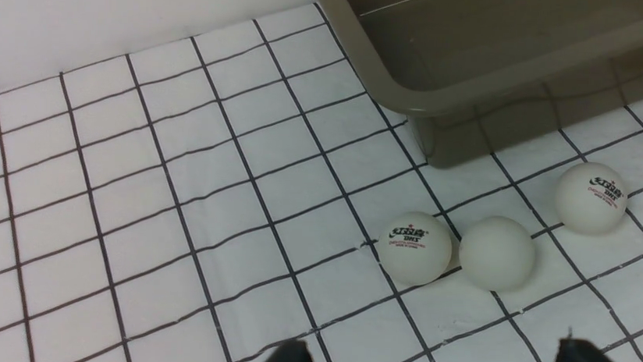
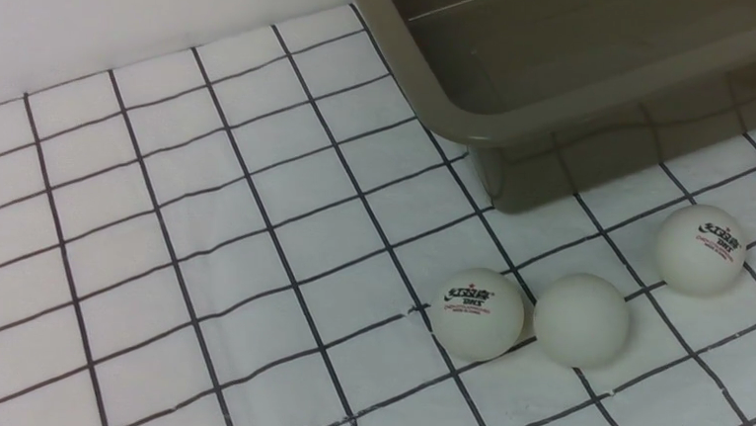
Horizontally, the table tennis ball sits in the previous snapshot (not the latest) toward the right.
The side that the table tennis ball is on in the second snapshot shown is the right.
